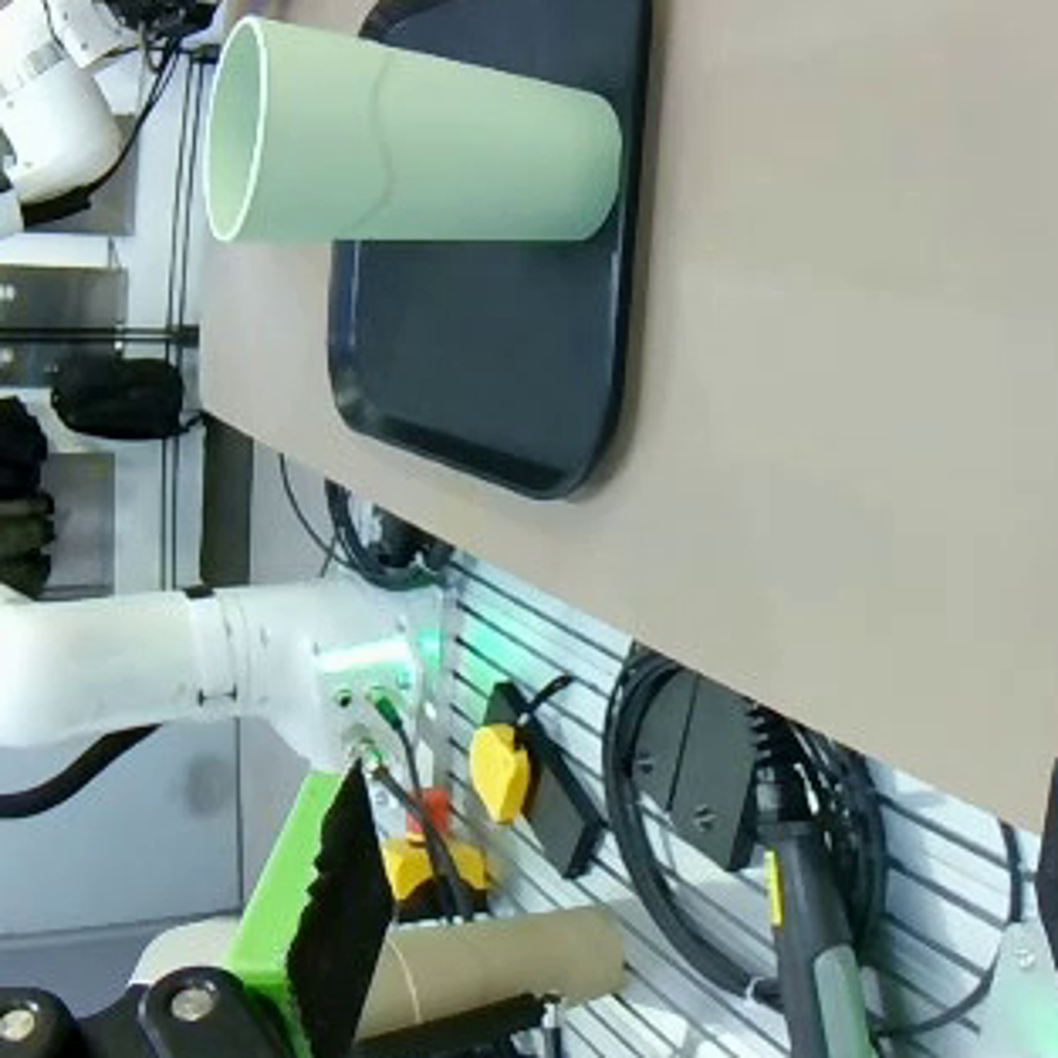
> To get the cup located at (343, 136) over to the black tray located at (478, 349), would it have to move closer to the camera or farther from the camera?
Farther
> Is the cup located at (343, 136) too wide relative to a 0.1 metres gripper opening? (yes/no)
No
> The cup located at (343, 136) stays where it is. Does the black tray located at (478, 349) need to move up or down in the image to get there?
Up
